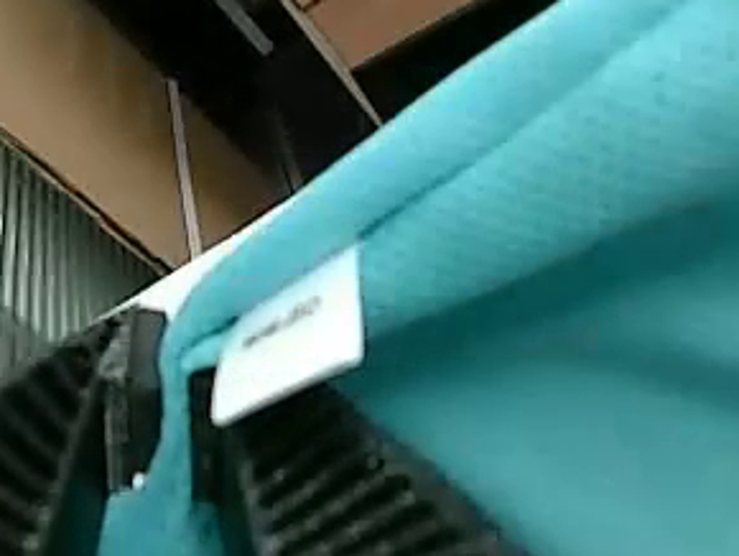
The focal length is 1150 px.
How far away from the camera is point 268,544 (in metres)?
0.096

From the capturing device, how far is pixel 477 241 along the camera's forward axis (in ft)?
0.371

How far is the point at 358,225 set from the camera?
0.378ft

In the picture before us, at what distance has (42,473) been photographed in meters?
0.102

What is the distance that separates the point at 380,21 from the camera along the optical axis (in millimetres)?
1601

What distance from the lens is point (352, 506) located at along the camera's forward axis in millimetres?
99
